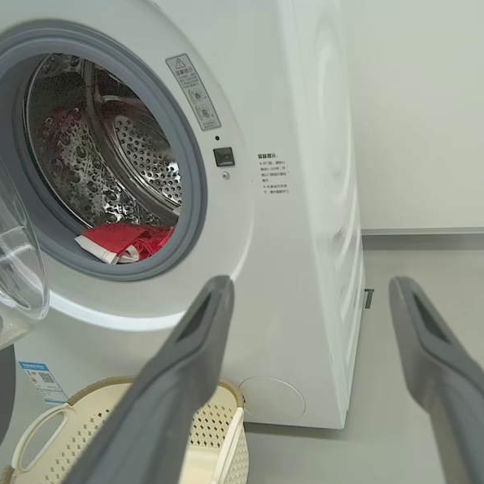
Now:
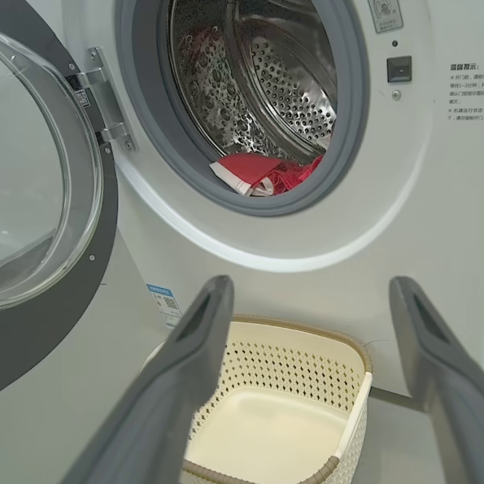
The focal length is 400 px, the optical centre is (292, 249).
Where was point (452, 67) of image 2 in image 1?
[259, 156]
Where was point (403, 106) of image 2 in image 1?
[232, 184]
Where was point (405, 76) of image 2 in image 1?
[229, 161]
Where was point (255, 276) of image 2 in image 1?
[129, 337]
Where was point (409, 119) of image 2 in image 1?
[238, 194]
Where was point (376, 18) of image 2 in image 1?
[199, 119]
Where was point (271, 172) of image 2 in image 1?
[135, 240]
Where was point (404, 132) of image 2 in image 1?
[237, 204]
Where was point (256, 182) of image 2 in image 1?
[122, 251]
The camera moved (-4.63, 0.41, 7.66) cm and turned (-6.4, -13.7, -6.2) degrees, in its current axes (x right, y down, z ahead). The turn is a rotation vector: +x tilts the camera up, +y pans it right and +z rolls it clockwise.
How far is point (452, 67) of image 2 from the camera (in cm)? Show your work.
In image 1: (259, 156)
Lens distortion: small
Corrected for the turn = (259, 156) rotated by (6.4, 13.7, 6.2) degrees = (369, 108)
Parallax in x = 369 - 452 = -83 px
Pixels from centre = 369 - 292 = 77 px
Depth = (focal length * move right - pixels from centre * move ahead) / parallax = (400 * (-4.63) - 77 * 7.66) / (-83) = (-1852 - 589.82) / (-83) = -2441.82 / (-83) = 29.4 cm
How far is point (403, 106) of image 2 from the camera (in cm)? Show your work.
In image 1: (232, 184)
Lens distortion: small
Corrected for the turn = (232, 184) rotated by (6.4, 13.7, 6.2) degrees = (338, 136)
Parallax in x = 338 - 403 = -65 px
Pixels from centre = 338 - 292 = 46 px
Depth = (focal length * move right - pixels from centre * move ahead) / parallax = (400 * (-4.63) - 46 * 7.66) / (-65) = (-1852 - 352.36) / (-65) = -2204.36 / (-65) = 33.9 cm
